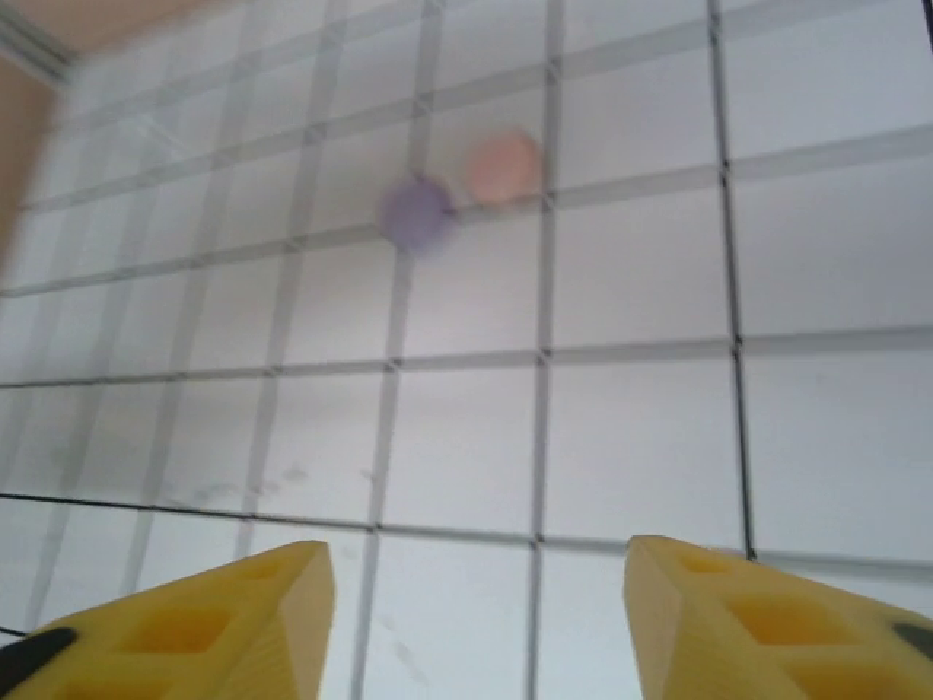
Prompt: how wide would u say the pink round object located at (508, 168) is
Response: 1.9 inches

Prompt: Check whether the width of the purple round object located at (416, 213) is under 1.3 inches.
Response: no

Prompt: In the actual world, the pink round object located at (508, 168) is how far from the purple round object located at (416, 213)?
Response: 2.6 inches

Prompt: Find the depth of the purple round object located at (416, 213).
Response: 14.6 inches

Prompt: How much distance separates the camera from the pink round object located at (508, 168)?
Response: 14.0 inches

